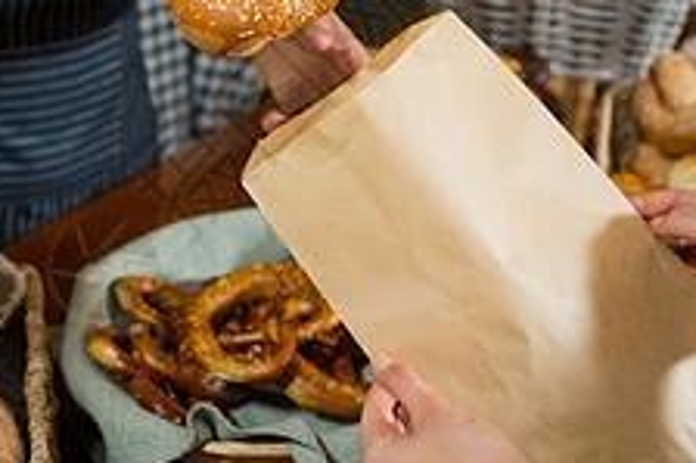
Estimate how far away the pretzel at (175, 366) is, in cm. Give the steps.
Edges: (129, 330), (226, 398)
Actual size ≈ 11.5 cm
Apparent size = √((226 − 129)² + (398 − 330)²) = 118 px
Focal length ≈ 1010 px
Depth = focal length × actual size / apparent size = 1010 × 11.5 / 118 = 98.4 cm
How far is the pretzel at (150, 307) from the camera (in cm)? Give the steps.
Edges: (110, 287), (186, 309)
Actual size ≈ 8.4 cm
Apparent size = √((186 − 110)² + (309 − 287)²) = 79 px
Depth = focal length × actual size / apparent size = 1010 × 8.4 / 79 = 107.4 cm
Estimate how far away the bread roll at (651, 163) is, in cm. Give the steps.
Edges: (628, 154), (667, 184)
Actual size ≈ 7.3 cm
Apparent size = √((667 − 628)² + (184 − 154)²) = 49 px
Depth = focal length × actual size / apparent size = 1010 × 7.3 / 49 = 150.5 cm
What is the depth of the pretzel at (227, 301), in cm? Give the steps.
Edges: (241, 268), (241, 385)
Actual size ≈ 11.6 cm
Apparent size = 385 − 268 = 117 px
Depth = focal length × actual size / apparent size = 1010 × 11.6 / 117 = 100.1 cm
